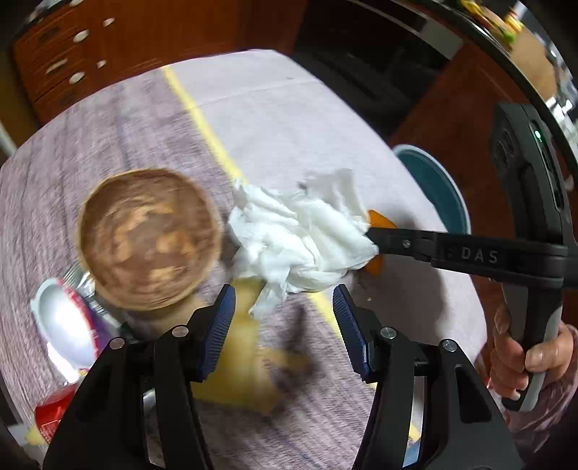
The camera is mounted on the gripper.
In the actual world, the crumpled white tissue at pixel (300, 238) is how far from the orange peel at pixel (379, 224) in millimetres? Just the number. -> 69
Compared to point (143, 369), how much farther from the lens is the orange peel at pixel (379, 224) in millimetres? Just the number. -> 107
How far is the blurred yellow peel at pixel (245, 362) from where the picture was taken in millimetres? Just the number. -> 134
Report the depth value at the crumpled white tissue at pixel (300, 238). Use millimetres. Just the number. -> 152
Of the striped tablecloth at pixel (289, 119) and the wooden bowl at pixel (150, 240), which has the smaller depth? -> wooden bowl
How much farther off is point (372, 58) than the teal bin at pixel (433, 187) in millimetres? Just the number. -> 95
